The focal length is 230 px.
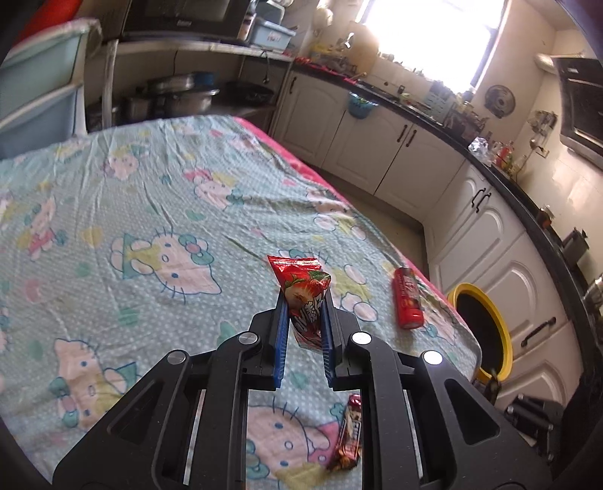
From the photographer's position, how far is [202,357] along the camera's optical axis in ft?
0.241

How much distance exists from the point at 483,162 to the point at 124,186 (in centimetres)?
163.3

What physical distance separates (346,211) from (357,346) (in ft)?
1.118

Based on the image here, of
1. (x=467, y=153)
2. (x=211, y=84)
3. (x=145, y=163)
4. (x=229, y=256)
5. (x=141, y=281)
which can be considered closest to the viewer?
(x=141, y=281)

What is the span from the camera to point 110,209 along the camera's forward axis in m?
0.234

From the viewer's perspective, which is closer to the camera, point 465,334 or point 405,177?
point 465,334

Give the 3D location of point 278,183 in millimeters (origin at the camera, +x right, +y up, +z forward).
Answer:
(-41, 99, 400)

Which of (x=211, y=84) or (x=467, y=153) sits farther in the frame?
(x=467, y=153)

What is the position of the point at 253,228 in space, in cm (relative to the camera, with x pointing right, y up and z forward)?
(-6.3, 1.5, 30.4)

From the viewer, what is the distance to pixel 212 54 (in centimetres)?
97.9

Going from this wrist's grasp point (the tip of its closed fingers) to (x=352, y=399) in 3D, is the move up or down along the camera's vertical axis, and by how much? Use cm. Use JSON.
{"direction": "down", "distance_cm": 12.1}

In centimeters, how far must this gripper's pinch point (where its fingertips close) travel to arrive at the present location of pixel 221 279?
13.5

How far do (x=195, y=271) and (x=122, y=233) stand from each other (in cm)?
11.1

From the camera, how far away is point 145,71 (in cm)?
66.6

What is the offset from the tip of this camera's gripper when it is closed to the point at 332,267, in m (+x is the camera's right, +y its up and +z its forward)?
(0.041, -0.002, 0.174)

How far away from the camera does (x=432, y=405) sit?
47mm

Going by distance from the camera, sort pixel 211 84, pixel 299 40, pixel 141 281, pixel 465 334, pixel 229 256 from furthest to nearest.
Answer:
pixel 299 40 > pixel 211 84 > pixel 465 334 > pixel 229 256 > pixel 141 281

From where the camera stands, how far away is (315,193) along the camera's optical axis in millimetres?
401

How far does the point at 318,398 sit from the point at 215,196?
293mm

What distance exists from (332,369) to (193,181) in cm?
34.4

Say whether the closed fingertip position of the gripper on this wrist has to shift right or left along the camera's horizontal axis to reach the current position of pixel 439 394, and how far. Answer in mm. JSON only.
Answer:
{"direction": "right", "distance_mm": 40}

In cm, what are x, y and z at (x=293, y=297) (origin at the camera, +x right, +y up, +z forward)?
(-0.4, -2.7, 10.7)

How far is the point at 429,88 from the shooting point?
1.368 m

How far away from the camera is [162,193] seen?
28.8 centimetres

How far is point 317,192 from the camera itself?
1.336 feet

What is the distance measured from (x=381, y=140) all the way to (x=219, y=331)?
1.447 m

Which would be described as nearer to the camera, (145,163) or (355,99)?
(145,163)
